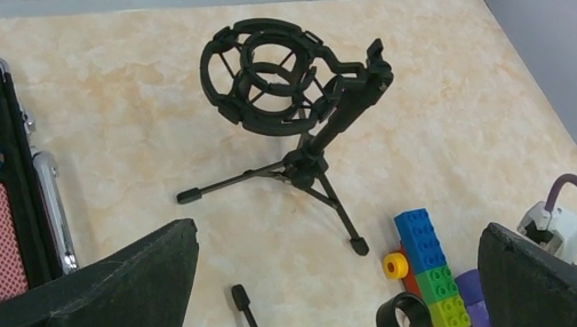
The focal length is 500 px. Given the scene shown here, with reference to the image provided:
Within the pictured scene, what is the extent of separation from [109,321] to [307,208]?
42.8 centimetres

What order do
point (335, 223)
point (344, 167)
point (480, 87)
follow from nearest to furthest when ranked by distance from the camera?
point (335, 223) < point (344, 167) < point (480, 87)

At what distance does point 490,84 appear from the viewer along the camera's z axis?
76.3cm

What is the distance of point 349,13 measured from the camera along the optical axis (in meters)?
0.70

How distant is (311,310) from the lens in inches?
18.50

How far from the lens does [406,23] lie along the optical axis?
74.0cm

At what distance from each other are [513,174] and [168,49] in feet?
1.62

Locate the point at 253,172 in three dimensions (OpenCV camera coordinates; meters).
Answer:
(-0.032, 0.008, 0.468)

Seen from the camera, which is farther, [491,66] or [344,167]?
[491,66]

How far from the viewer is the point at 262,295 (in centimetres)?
45.8

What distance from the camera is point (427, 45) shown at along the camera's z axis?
73.9cm

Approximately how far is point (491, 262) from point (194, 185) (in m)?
0.38

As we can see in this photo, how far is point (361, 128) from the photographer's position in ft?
1.98

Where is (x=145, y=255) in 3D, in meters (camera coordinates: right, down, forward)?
(-0.033, 0.021, 0.116)

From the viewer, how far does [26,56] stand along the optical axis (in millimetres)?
475

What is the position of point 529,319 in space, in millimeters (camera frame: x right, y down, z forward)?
(53, 34, 103)

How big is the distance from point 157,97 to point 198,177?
0.09m

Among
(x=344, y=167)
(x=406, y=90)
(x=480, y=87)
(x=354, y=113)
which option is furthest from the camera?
(x=480, y=87)

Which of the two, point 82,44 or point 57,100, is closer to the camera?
point 57,100

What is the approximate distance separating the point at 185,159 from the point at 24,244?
0.522 ft

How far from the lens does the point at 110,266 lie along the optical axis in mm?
109

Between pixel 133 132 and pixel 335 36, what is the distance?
31.0cm

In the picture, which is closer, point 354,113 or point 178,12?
point 354,113
